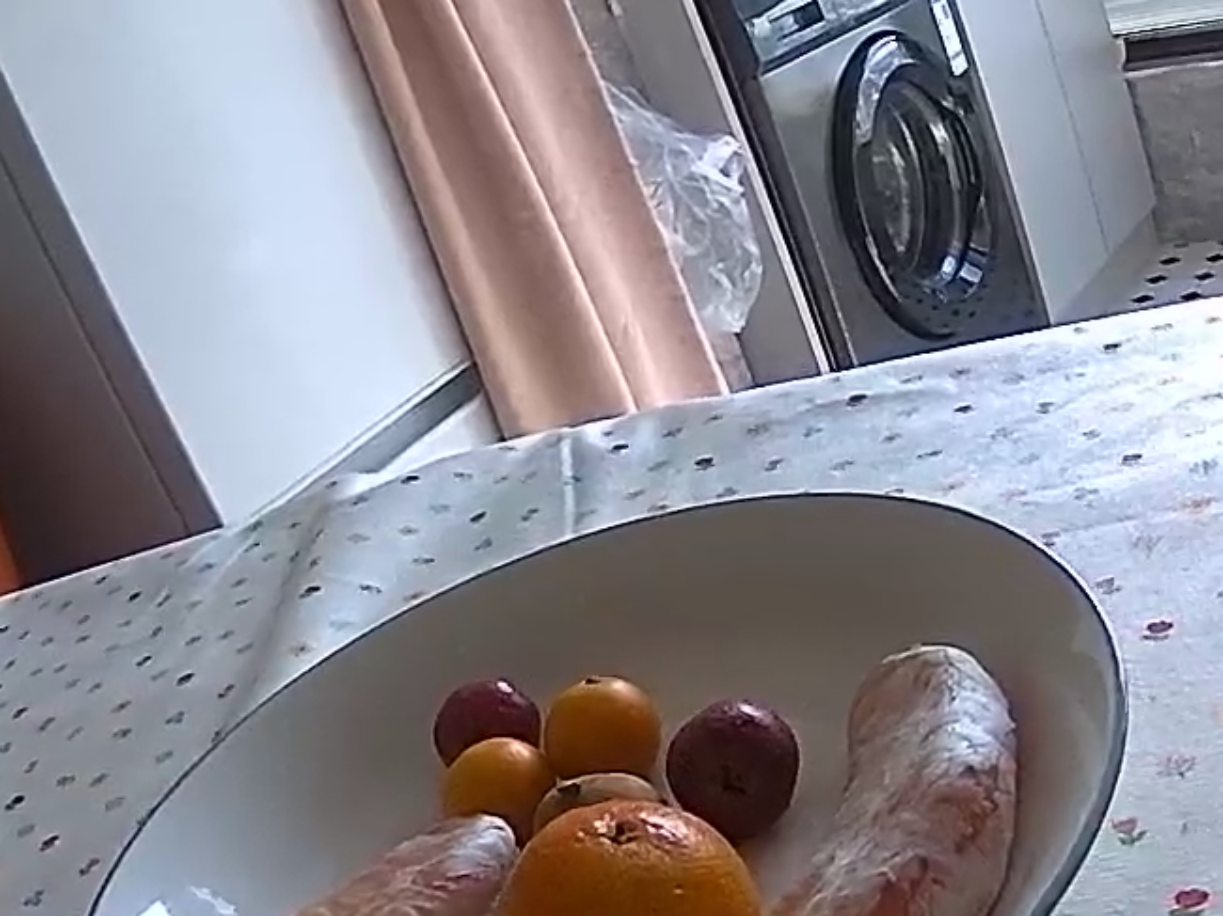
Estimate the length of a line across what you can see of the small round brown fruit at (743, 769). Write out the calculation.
Real size ≈ 2.5 cm
Endpoints: (681, 728), (789, 800)
Size in pixels = √((789 - 681)² + (800 - 728)²) = 130 px
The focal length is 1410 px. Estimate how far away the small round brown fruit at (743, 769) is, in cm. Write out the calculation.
Distance from the camera = focal length · real size / size in pixels = 1410 · 2.5 / 130 = 27.1 cm
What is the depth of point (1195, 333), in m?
0.419
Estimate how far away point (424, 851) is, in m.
0.270
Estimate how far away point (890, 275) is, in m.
1.804
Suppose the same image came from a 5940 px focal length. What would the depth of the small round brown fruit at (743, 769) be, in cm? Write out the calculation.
Distance from the camera = focal length · real size / size in pixels = 5940 · 2.5 / 130 = 114.2 cm
